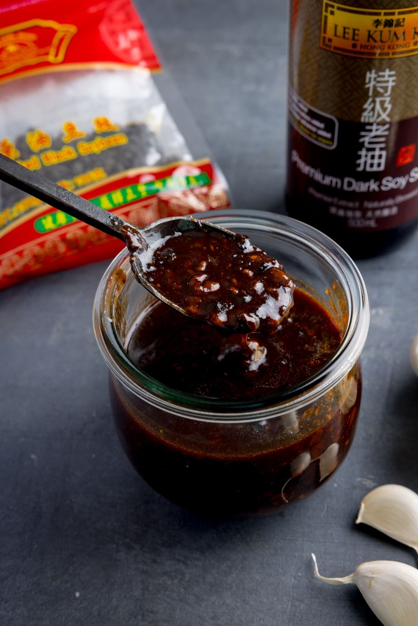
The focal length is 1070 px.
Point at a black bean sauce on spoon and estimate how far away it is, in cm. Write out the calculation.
Position in the image: (218, 278)
Opposite edges: (133, 244), (291, 307)
Size in pixels = √((291 − 133)² + (307 − 244)²) = 170 px
Physical size ≈ 5.1 cm
Distance from the camera = focal length × physical size ÷ size in pixels = 1070 × 5.1 ÷ 170 = 32.1 cm
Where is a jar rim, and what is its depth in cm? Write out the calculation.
Position in the image: (245, 406)
Opposite edges: (109, 367), (367, 297)
Size in pixels = √((367 − 109)² + (367 − 297)²) = 267 px
Physical size ≈ 7.8 cm
Distance from the camera = focal length × physical size ÷ size in pixels = 1070 × 7.8 ÷ 267 = 31.3 cm
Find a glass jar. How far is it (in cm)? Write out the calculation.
Position in the image: (236, 429)
Opposite edges: (171, 499), (334, 244)
Size in pixels = √((334 − 171)² + (499 − 244)²) = 303 px
Physical size ≈ 9.1 cm
Distance from the camera = focal length × physical size ÷ size in pixels = 1070 × 9.1 ÷ 303 = 32.1 cm
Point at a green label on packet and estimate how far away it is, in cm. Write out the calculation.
Position in the image: (124, 198)
Opposite edges: (34, 225), (206, 174)
Size in pixels = √((206 − 34)² + (225 − 174)²) = 179 px
Physical size ≈ 7.7 cm
Distance from the camera = focal length × physical size ÷ size in pixels = 1070 × 7.7 ÷ 179 = 46.0 cm
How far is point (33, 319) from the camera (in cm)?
42.6
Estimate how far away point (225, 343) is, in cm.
33.1
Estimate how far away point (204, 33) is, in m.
0.560
